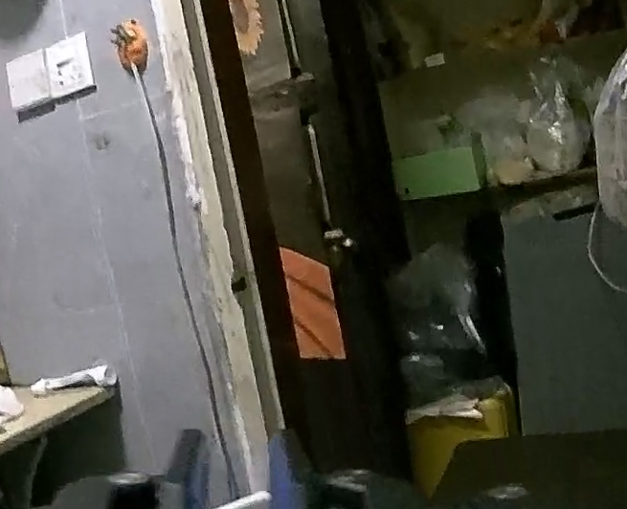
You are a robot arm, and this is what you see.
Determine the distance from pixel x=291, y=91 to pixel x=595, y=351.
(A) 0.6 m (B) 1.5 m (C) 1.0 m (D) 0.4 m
C
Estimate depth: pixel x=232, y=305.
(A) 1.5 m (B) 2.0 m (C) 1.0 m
C
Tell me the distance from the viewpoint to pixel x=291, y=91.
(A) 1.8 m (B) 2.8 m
A
